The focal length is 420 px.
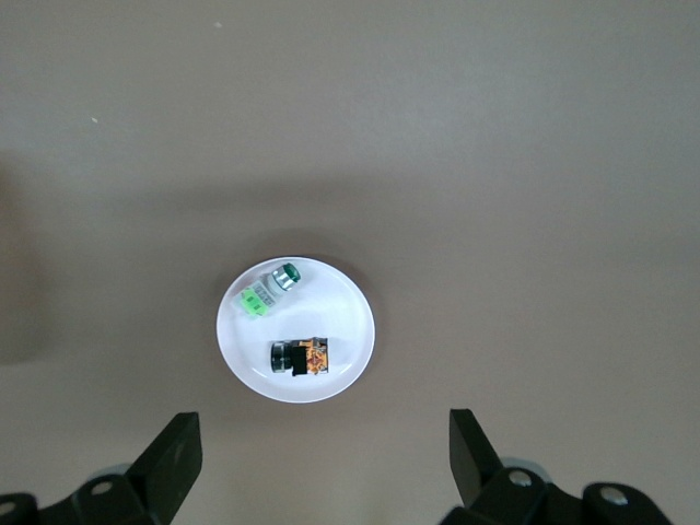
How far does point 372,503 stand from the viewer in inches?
22.74

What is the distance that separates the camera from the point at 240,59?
43.4 cm

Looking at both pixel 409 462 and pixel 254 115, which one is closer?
pixel 254 115

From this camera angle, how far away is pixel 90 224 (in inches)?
18.97

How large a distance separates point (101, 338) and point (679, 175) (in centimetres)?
69.6

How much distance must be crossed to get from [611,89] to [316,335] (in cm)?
41.9

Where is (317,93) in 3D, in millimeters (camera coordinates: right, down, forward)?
(-36, -179, 442)

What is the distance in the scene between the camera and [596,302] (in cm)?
49.7

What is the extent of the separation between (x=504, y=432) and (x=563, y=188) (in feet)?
1.031

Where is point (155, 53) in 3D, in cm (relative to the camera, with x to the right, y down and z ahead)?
(-20.3, -21.8, 43.4)

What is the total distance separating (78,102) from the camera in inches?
17.62

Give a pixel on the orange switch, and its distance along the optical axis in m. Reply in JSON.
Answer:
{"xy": [303, 356], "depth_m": 0.489}

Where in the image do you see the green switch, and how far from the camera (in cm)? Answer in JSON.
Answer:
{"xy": [268, 292], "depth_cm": 47.0}

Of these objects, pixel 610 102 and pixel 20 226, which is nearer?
pixel 610 102

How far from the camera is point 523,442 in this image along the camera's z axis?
548mm

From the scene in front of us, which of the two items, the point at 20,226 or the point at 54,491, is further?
the point at 54,491

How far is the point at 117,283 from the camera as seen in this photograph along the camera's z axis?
0.500m

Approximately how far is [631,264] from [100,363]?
2.143 feet

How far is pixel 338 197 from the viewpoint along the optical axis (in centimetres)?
47.0

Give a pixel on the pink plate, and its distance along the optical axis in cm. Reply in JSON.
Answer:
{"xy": [350, 307], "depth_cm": 50.0}
